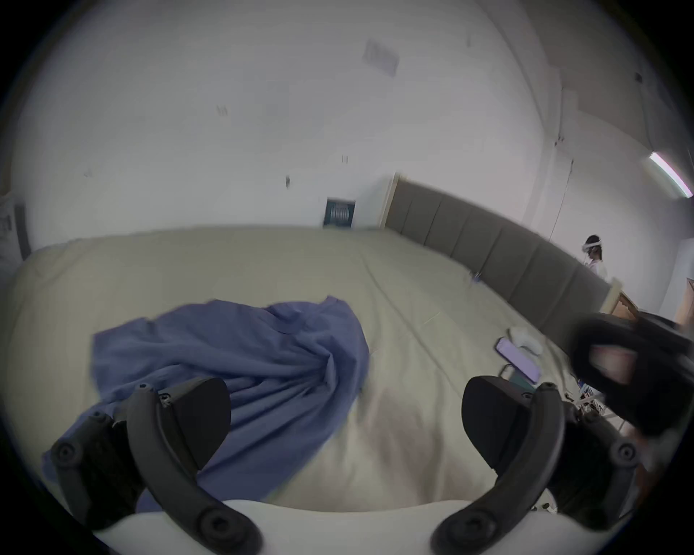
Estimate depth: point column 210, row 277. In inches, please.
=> Approximately 16.0 in.
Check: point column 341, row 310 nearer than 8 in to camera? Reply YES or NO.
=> NO.
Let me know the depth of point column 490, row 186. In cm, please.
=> Approximately 174.6 cm.
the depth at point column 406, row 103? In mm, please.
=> It's 868 mm away.
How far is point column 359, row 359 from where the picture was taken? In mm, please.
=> 301 mm.
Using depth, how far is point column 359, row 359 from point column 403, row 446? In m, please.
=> Roughly 0.148 m in a straight line.
